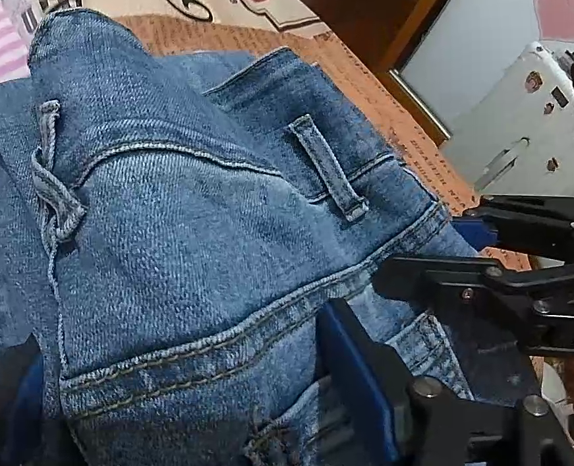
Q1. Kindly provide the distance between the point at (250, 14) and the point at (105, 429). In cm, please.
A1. About 46.8 cm.

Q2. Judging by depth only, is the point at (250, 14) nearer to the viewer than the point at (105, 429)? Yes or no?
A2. No.

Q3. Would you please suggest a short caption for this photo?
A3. Black gripper at work on blue denim

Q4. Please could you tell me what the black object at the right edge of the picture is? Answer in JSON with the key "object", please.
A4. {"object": "part of a black mechanical gripper"}

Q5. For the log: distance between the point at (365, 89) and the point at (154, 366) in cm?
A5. About 47.5 cm.

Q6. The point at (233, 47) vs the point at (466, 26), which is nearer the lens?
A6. The point at (233, 47).

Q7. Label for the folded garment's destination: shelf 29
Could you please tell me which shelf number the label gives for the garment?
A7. The label says the garment should go on shelf 29.

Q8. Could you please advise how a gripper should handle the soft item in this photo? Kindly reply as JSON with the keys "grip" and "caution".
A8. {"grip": "Pinch a thick fold or seam firmly and lift slowly", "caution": "Avoid pulling on the narrow loop or letting loose folds snag"}

